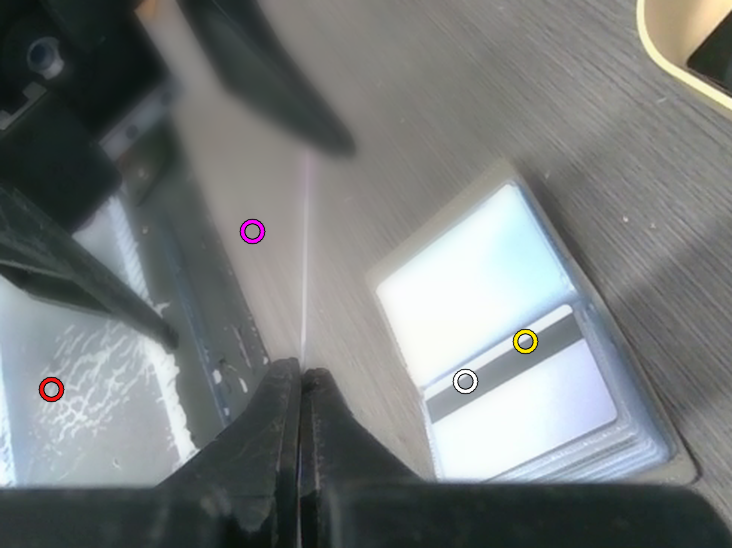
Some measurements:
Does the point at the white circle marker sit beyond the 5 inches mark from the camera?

Yes.

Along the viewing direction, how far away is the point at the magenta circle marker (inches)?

18.5

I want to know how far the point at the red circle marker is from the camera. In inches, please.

26.9

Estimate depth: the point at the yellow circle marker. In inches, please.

11.3

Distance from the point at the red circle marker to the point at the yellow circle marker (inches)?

23.1

